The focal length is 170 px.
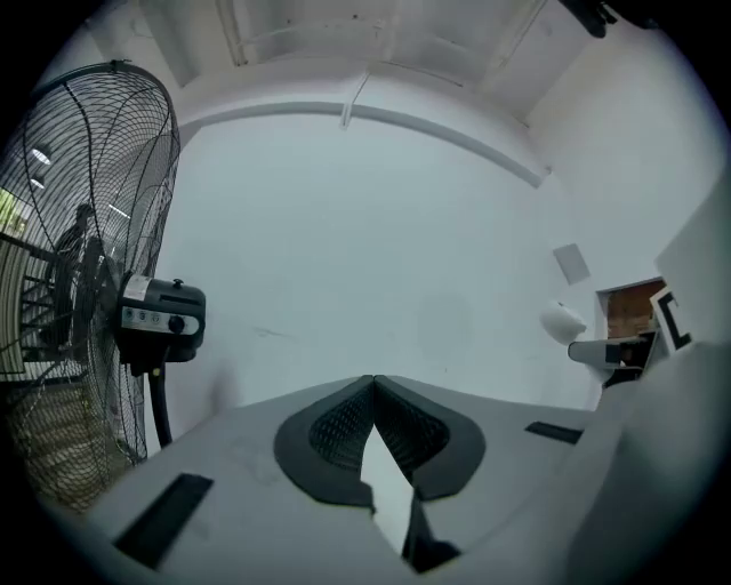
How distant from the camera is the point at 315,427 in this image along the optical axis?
2.23 inches

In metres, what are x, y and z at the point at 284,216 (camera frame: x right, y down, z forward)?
(-0.270, -0.253, 0.500)

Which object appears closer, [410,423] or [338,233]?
[410,423]

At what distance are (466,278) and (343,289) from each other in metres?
0.412

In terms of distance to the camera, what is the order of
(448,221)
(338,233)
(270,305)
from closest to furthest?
1. (270,305)
2. (338,233)
3. (448,221)

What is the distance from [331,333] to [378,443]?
1.198ft

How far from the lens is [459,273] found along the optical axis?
0.541 metres

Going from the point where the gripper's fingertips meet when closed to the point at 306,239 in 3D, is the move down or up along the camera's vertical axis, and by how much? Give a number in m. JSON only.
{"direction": "up", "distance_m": 0.222}

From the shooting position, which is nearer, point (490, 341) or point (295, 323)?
point (295, 323)

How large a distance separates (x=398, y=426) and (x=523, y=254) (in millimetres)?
885

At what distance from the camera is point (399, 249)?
1.729ft

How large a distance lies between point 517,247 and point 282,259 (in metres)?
0.923

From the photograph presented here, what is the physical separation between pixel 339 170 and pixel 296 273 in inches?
16.36

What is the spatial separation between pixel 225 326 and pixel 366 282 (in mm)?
445

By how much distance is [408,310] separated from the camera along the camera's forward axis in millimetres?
499

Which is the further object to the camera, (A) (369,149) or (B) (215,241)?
(A) (369,149)

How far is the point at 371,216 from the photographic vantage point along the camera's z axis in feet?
1.753

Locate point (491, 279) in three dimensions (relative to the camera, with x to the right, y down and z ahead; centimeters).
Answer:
(45.3, -5.5, 55.5)

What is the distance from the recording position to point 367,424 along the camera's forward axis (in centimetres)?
9.5

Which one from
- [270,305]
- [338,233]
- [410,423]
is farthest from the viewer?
[338,233]

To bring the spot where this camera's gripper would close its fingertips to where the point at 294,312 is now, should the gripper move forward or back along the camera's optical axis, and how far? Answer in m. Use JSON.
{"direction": "forward", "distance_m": 0.349}

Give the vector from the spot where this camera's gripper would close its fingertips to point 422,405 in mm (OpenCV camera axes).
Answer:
(17, -1, -38)

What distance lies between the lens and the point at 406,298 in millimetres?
504

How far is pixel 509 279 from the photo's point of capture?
1.863ft

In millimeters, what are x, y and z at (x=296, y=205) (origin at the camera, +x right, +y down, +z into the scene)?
(-239, -297, 511)

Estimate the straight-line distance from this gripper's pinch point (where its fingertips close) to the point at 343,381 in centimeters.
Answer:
39.2

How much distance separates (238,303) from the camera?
1.450 feet
